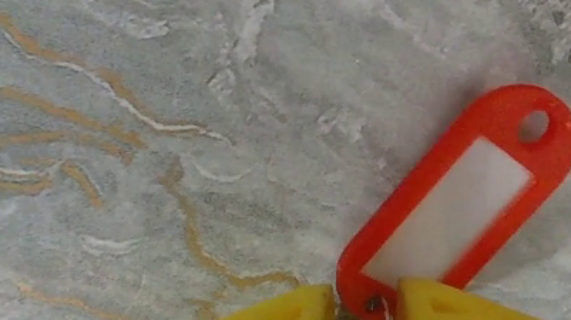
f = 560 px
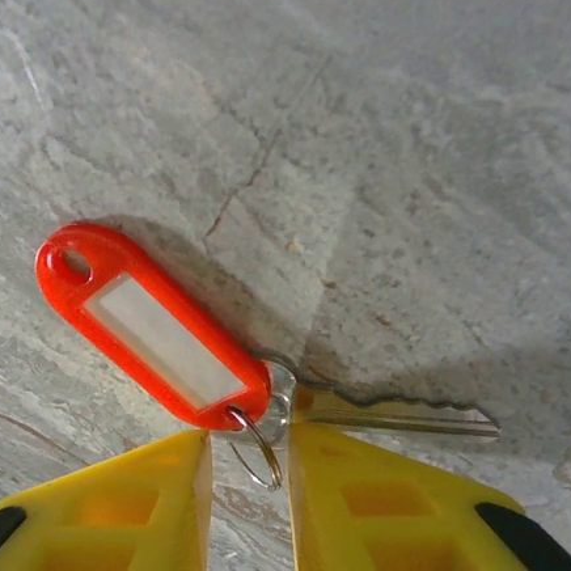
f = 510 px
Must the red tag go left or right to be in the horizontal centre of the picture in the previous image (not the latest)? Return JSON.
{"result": "left"}

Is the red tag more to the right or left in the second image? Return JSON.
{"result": "left"}

